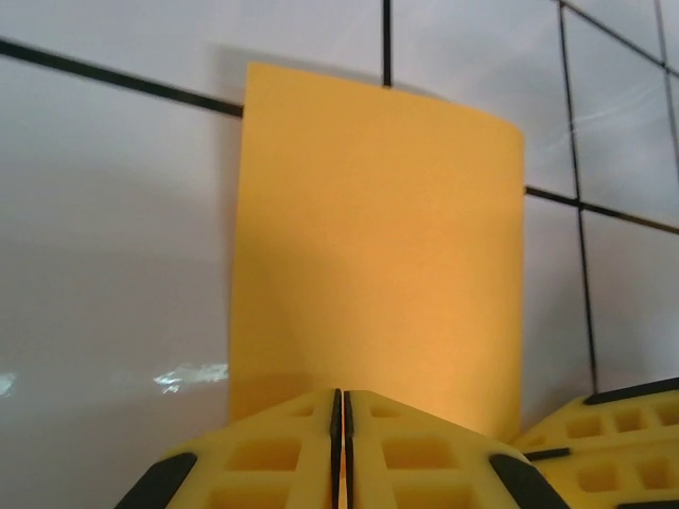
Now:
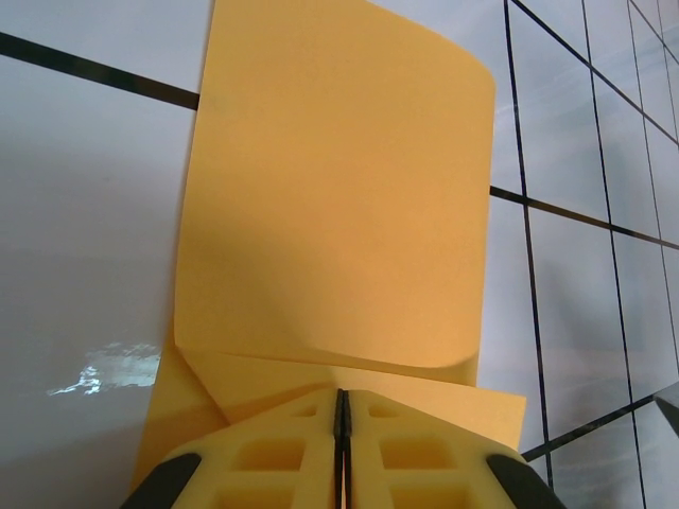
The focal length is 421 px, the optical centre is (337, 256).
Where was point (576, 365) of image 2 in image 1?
[639, 375]
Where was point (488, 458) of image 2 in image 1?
on the gripper
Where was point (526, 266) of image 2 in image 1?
[579, 269]
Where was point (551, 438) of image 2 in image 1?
hidden
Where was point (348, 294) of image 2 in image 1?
[387, 281]
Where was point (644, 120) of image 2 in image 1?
out of view
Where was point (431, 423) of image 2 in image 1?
on the gripper
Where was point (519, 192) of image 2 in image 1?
[572, 197]
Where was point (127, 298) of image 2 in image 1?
[200, 271]
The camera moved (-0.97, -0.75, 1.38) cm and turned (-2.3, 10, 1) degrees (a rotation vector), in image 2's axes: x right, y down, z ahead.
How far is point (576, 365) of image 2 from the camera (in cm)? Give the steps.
Same point in image 1: (639, 375)
Lens distortion: small
Without the rotation = (639, 375) rotated by (2.3, -10, -1) degrees = (539, 342)
Parallax in x = 539 - 576 = -37 px
Pixels from centre = 539 - 337 = 202 px
Depth = (focal length · move right - pixels from centre · move ahead) / parallax = (421 · (-0.97) - 202 · 1.38) / (-37) = (-408.37 - 278.76) / (-37) = -687.13 / (-37) = 18.6 cm
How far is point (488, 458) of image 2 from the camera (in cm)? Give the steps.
Same point in image 1: it moves with the camera, so can't triangulate
Depth by eye ≈ 6.3 cm
